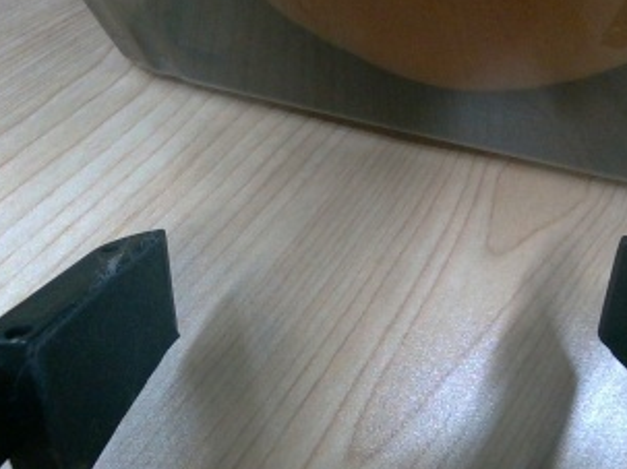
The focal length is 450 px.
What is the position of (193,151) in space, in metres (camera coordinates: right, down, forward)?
(-0.033, -0.023, 0.128)

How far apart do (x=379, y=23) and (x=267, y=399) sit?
0.263ft

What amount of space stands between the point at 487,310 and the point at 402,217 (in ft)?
0.103

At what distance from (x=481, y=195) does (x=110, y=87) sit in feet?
0.369

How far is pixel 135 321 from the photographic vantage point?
3.10 inches

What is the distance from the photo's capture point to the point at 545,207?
11.7 cm

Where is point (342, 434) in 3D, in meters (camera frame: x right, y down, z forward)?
(0.006, 0.043, 0.096)

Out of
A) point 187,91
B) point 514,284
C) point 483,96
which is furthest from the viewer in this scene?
point 187,91

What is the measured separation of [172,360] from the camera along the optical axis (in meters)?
0.105

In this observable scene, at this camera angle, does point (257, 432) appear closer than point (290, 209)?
Yes

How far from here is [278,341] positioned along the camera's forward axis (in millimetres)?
105

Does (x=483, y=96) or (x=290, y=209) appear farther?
(x=290, y=209)

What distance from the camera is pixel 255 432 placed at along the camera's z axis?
0.320 feet

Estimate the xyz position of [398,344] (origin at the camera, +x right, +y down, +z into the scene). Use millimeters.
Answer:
(20, 26, 104)

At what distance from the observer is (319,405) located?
3.90 inches

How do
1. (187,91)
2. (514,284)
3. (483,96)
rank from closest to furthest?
(483,96) < (514,284) < (187,91)

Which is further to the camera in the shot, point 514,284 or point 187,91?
point 187,91

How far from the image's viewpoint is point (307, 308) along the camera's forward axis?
0.355 feet

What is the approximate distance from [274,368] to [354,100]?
7.0cm

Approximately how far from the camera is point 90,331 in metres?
0.068

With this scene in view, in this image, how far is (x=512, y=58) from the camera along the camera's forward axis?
0.263 feet

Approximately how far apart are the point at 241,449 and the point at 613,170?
4.49 inches

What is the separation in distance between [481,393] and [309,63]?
0.082m
